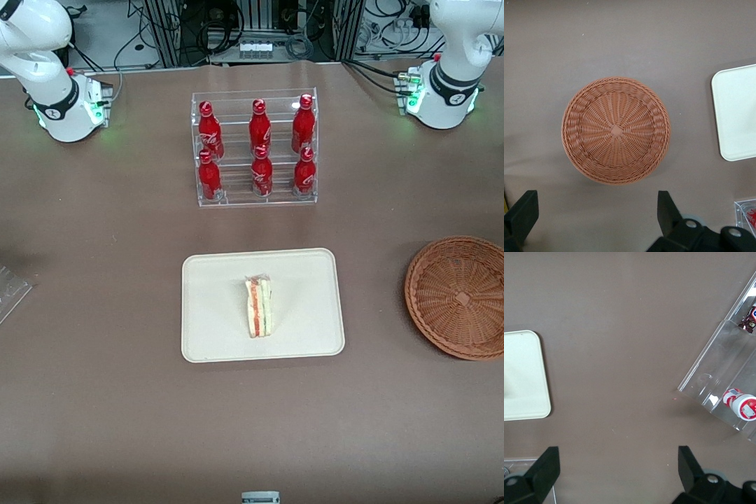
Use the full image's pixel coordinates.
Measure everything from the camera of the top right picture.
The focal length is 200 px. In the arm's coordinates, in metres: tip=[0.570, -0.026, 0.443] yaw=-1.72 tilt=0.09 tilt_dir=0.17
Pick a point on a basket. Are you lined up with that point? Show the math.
Basket: pixel (615, 130)
Going straight down, the gripper lands at: (613, 134)
Offset right in the picture ≈ 0.006 m
Offset up in the picture ≈ 0.012 m
Picture right, in the arm's axes = (cos(yaw), sin(yaw)) = (cos(-1.72), sin(-1.72)) = (-0.149, -0.989)
Picture up, in the arm's axes = (-sin(yaw), cos(yaw)) = (0.989, -0.149)
Move = offset right · picture right + offset up · picture up = 0.006 · (-0.149, -0.989) + 0.012 · (0.989, -0.149) = (0.011, -0.008) m
New position = tip + move = (0.570, -0.026) + (0.011, -0.008) = (0.581, -0.034) m
Length of the move = √(0.011² + (-0.008)²) = 0.014 m
Lined up (within 0.02 m)? 0.014 < 0.02, so yes
